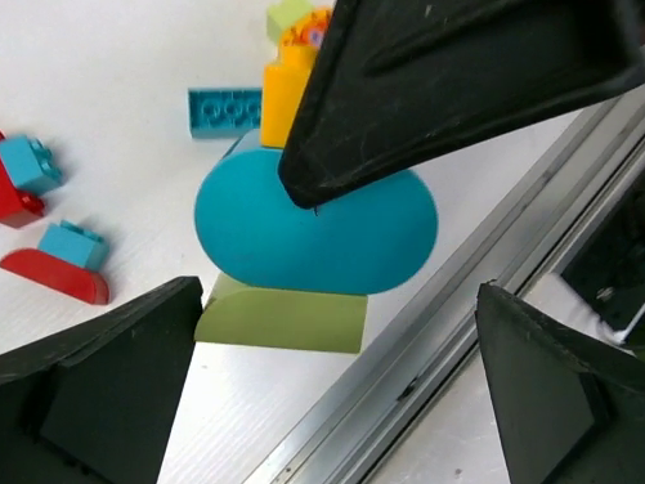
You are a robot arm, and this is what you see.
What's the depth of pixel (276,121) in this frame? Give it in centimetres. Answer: 12.9 centimetres
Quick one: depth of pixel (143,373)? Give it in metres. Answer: 0.114 metres
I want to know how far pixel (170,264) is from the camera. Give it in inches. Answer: 14.7 inches
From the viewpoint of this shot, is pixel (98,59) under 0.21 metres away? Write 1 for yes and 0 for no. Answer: 0
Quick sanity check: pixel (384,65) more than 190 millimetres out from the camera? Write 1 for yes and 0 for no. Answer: 0
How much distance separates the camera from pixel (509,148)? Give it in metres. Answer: 0.425 metres
